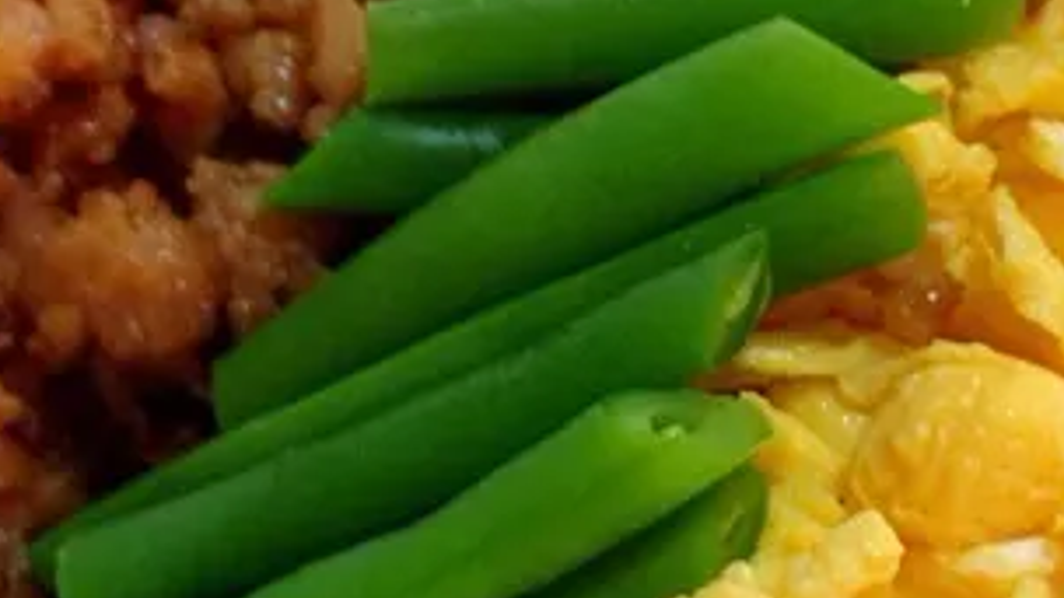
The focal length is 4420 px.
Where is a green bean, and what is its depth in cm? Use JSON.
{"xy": [796, 260], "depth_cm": 27.5}
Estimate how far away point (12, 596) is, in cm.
28.2
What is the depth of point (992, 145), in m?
0.285
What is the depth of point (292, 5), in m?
0.286
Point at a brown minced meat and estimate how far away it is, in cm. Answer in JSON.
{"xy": [148, 8], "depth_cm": 28.8}
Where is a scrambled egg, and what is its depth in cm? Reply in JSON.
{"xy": [985, 575], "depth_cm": 27.3}
